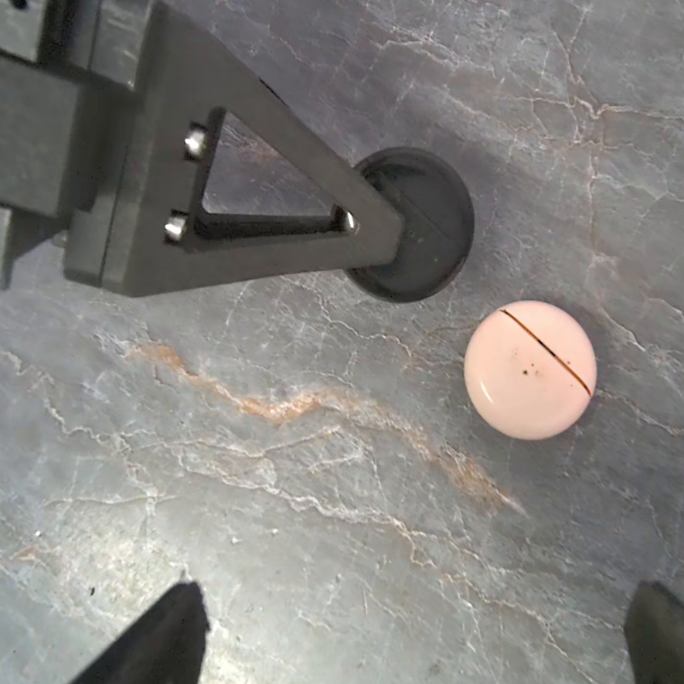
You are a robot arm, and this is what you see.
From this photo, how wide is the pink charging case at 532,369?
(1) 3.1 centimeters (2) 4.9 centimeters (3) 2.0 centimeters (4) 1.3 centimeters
2
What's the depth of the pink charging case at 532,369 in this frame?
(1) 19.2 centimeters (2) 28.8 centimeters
1
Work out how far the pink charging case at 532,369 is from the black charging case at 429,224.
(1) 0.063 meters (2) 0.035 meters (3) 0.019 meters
1
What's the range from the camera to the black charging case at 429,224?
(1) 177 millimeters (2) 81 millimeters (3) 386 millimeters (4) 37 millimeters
1
